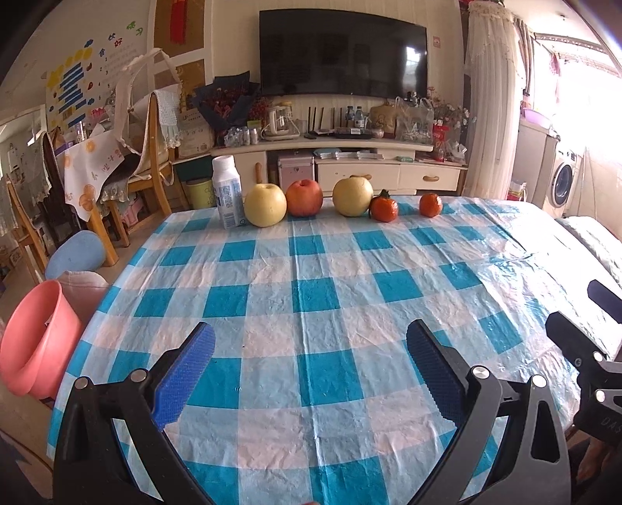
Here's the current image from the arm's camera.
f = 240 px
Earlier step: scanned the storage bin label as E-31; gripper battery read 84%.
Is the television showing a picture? No, its screen is dark.
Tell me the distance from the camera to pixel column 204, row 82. About 1213 millimeters.
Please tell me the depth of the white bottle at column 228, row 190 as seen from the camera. About 398 millimeters.
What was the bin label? It was E-31
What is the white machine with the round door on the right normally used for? It is normally used for washing clothes.
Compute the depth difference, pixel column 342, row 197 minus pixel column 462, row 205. About -84 millimeters.
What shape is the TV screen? Rectangular
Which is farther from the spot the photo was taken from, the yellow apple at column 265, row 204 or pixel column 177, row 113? Pixel column 177, row 113.
